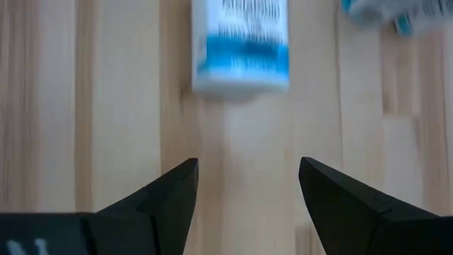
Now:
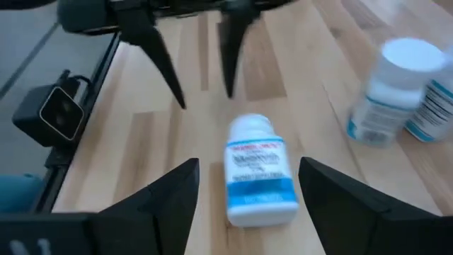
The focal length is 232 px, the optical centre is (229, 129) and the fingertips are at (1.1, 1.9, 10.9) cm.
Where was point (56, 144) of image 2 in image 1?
out of view
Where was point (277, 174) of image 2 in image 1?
[274, 36]
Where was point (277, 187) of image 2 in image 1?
[271, 54]
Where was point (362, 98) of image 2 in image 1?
out of view
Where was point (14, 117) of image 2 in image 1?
out of view
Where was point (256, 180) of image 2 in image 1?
[248, 41]
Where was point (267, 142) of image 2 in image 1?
out of view
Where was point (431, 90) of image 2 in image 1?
out of view
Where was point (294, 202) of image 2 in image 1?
[286, 78]
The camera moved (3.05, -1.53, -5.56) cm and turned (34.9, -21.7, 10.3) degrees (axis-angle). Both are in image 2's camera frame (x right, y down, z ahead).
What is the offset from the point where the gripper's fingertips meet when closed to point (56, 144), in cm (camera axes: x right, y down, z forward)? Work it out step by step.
Same point in image 1: out of view, so can't triangulate
Estimated depth ≈ 22.3 cm
Right of the camera ≈ -16.9 cm
Down from the camera ≈ 1.4 cm
Offset = (right, down, depth) - fingertips = (-16.9, 1.4, 22.3) - (1.1, 1.9, 10.9) = (-18.0, -0.5, 11.4) cm
Between the fingers? no
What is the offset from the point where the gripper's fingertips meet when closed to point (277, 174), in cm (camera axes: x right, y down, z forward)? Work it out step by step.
Same point in image 1: (274, 36)
Lens distortion: small
Corrected for the turn = (274, 36) rotated by (-34.9, 21.7, -10.3) degrees = (367, 165)
Parallax in x = 367 - 277 = 90 px
Pixels from centre = 367 - 229 = 138 px
Depth = (focal length * move right - pixels from centre * move ahead) / parallax = (232 * 3.05 - 138 * (-5.56)) / 90 = (707.6 - (-767.28)) / 90 = 1474.88 / 90 = 16.4 cm
Right of the camera = (x - centre x) * depth / focal length = (277 - 229) * 16.4 / 232 = 3.4 cm
Down from the camera = (y - centre y) * depth / focal length = (174 - 129) * 16.4 / 232 = 3.2 cm
Offset = (right, down, depth) - fingertips = (3.4, 3.2, 16.4) - (1.1, 1.9, 10.9) = (2.3, 1.3, 5.5) cm
Between the fingers? no
